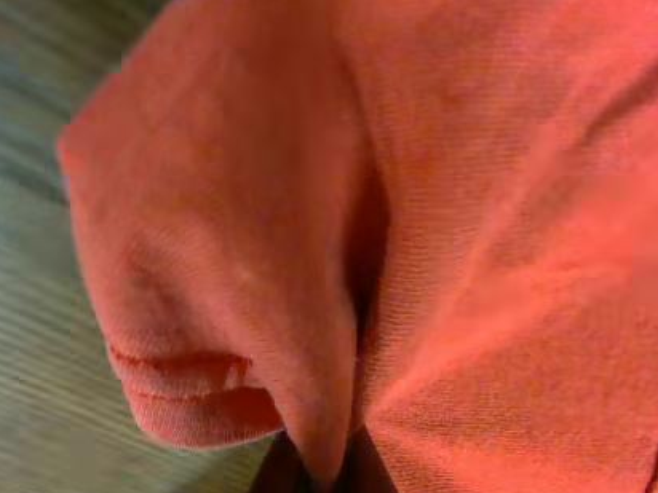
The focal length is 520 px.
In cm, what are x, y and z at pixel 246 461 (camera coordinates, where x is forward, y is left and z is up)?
(9.9, 1.6, -4.2)

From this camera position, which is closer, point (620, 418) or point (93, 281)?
point (93, 281)

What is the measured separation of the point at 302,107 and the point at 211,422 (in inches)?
2.23

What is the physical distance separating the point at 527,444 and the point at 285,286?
0.222 ft

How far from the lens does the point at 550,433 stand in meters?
0.112

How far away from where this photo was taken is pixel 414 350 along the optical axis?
0.318 ft

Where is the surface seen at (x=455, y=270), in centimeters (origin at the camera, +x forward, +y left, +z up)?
(9.2, -2.3, -0.4)

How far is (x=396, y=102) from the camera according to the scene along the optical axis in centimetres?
8.4

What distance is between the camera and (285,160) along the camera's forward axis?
0.270 ft

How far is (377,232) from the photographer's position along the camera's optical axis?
0.299 feet

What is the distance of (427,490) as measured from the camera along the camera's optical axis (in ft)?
0.367

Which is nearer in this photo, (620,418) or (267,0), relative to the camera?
(267,0)

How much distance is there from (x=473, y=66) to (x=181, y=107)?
0.046 m

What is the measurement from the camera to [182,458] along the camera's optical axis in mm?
97

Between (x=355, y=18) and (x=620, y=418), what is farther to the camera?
(x=620, y=418)

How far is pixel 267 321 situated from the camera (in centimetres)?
8.7

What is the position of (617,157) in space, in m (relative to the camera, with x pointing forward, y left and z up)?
(0.093, -0.052, 0.016)

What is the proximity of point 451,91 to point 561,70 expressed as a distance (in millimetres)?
19

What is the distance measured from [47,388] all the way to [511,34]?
98 millimetres

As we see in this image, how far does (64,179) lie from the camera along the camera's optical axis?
7.9 centimetres

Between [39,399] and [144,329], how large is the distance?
0.025m
